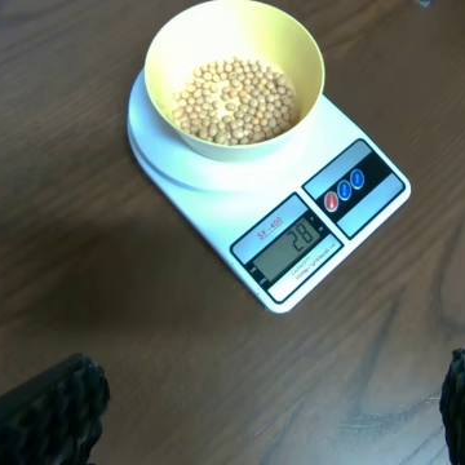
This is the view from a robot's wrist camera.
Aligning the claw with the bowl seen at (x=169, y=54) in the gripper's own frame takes 7.7 cm to the left and 5.5 cm up.
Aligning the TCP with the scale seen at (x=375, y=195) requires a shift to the right.
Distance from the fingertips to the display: 21.9 cm.
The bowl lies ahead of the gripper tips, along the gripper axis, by 25.0 cm.
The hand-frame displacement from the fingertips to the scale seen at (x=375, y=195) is 7.6 cm to the right, 4.8 cm down and 24.1 cm forward.
